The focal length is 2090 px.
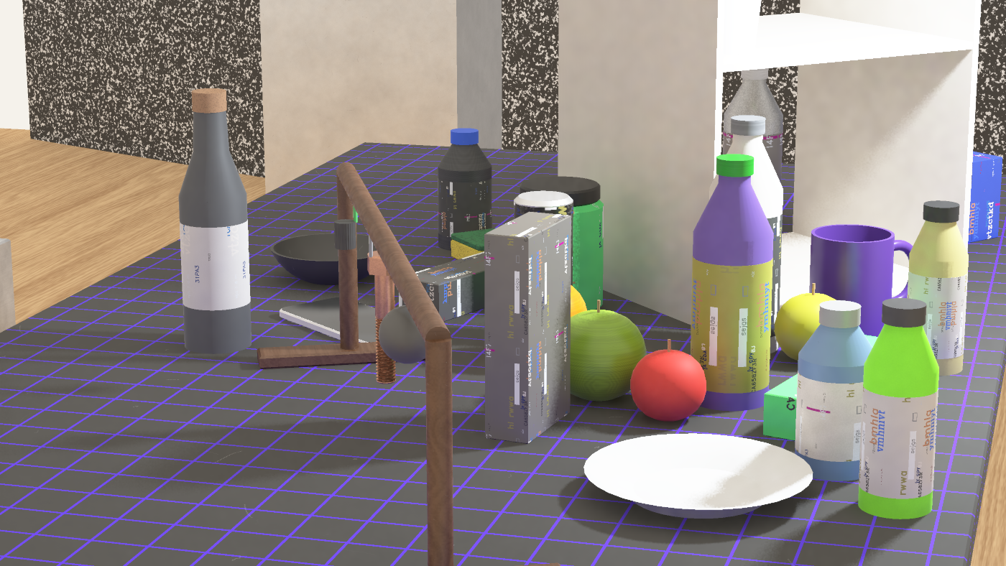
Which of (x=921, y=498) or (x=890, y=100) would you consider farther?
(x=890, y=100)

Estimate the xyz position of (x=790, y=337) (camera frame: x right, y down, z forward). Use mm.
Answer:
(248, 47, 1797)

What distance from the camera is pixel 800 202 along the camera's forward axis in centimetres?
226.9

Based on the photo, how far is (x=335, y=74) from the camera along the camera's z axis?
376.1 centimetres

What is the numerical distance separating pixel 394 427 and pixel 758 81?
2.709 ft

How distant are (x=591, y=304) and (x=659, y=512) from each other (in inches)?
20.86

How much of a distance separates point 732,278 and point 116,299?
0.676 meters

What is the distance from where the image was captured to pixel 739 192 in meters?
1.663

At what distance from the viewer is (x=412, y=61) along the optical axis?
3.716 meters

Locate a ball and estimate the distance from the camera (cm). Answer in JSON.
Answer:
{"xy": [401, 337], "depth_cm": 139.8}

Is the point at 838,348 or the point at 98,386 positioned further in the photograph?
the point at 98,386

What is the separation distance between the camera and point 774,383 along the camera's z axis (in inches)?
69.46

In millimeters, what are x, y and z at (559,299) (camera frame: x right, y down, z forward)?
(44, 13, 1640)

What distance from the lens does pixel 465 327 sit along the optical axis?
1.938 m

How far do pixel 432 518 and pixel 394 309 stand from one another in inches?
6.81

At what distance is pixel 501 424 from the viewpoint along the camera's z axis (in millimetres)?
1615

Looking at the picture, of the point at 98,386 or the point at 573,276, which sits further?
the point at 573,276

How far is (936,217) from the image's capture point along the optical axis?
1.761 m

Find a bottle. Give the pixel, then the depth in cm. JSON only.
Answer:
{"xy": [214, 236], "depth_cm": 182.7}
